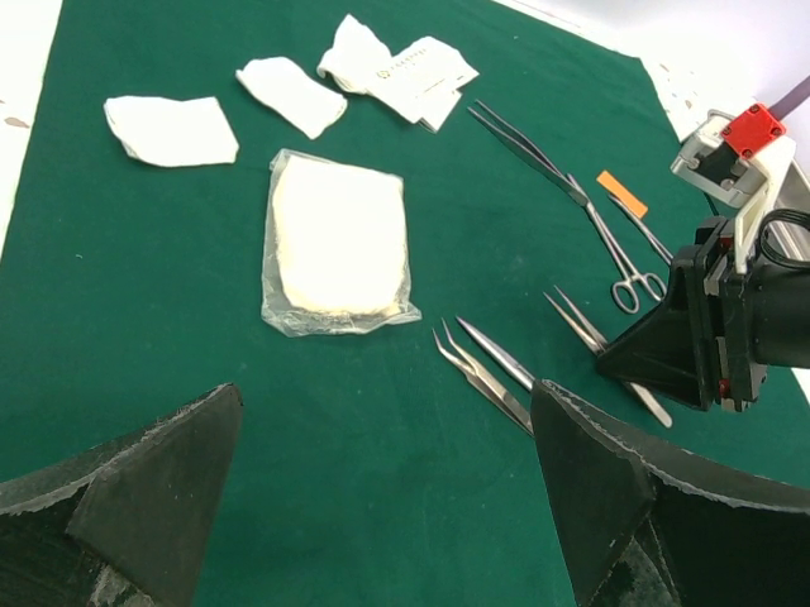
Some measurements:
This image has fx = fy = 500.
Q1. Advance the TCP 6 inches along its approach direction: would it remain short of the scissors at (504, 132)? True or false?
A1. true

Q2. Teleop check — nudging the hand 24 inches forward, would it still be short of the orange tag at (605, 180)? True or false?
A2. false

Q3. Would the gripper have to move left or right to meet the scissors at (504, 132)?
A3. right

